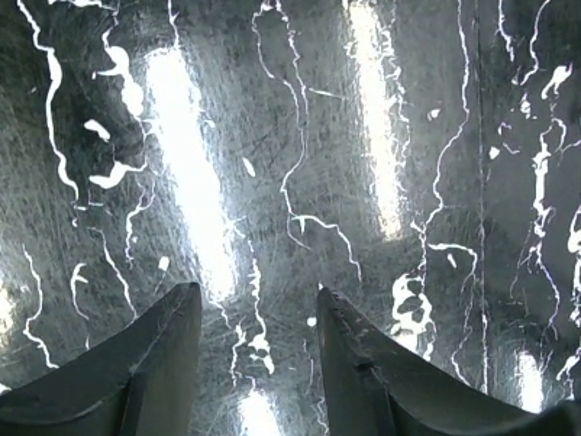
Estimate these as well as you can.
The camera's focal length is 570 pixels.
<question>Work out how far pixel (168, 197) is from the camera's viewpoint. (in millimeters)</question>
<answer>around 251 millimeters</answer>
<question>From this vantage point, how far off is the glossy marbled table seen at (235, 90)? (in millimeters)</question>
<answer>around 248 millimeters</answer>
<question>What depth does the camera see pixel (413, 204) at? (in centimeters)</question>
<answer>around 30.7 centimeters</answer>
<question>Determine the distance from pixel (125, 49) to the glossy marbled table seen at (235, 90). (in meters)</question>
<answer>around 0.049 meters</answer>
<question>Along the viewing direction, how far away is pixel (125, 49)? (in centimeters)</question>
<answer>around 22.5 centimeters</answer>
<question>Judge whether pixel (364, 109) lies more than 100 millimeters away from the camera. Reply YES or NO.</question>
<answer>YES</answer>
